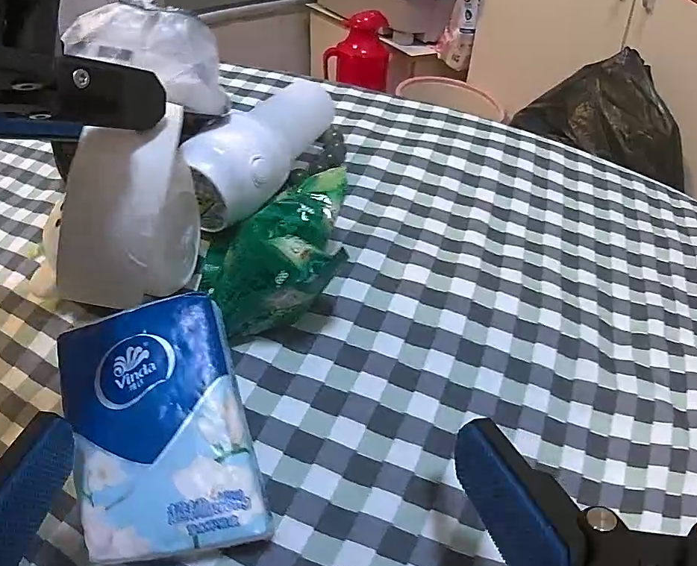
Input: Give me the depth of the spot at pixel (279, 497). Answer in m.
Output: 0.128
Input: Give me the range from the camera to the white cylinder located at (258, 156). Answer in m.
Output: 0.170
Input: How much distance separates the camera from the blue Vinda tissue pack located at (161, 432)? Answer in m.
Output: 0.110
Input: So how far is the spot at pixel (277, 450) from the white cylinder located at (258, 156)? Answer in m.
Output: 0.107
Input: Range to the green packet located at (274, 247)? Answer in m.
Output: 0.157
